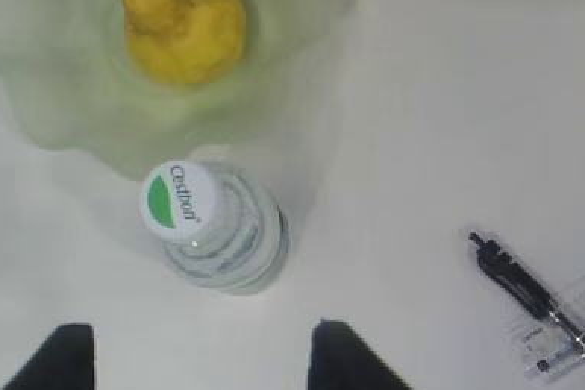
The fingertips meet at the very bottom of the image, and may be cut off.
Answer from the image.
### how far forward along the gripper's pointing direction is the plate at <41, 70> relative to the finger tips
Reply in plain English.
The forward offset of the plate at <41, 70> from the gripper's fingertips along the gripper's axis is 36.3 cm.

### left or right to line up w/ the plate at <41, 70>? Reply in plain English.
Relative to the end effector, the plate at <41, 70> falls on the left.

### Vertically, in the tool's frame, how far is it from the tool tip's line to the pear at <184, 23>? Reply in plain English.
Seen from the wrist camera, the pear at <184, 23> sits off the gripper axis vertically, at 0.5 cm up.

